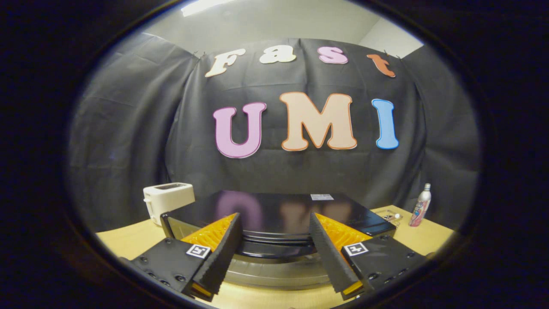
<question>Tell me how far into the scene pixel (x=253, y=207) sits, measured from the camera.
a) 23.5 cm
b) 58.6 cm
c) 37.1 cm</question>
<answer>a</answer>
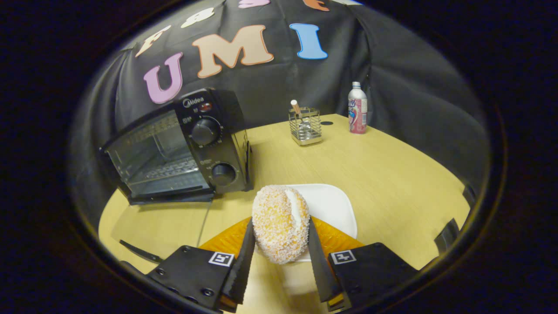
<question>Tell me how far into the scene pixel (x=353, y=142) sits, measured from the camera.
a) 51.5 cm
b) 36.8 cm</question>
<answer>b</answer>
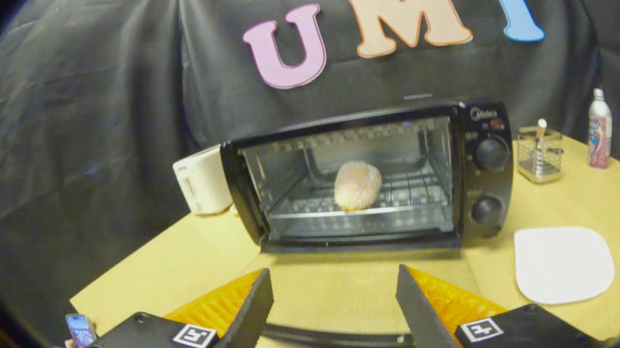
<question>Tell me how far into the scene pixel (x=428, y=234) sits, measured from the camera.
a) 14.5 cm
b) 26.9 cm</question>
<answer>b</answer>
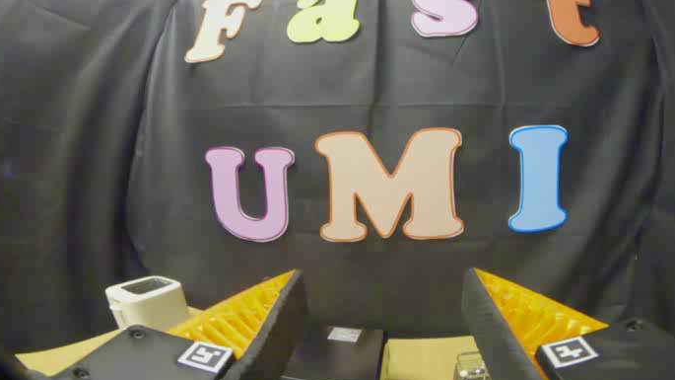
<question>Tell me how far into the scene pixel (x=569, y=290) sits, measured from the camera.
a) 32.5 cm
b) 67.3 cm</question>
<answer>b</answer>
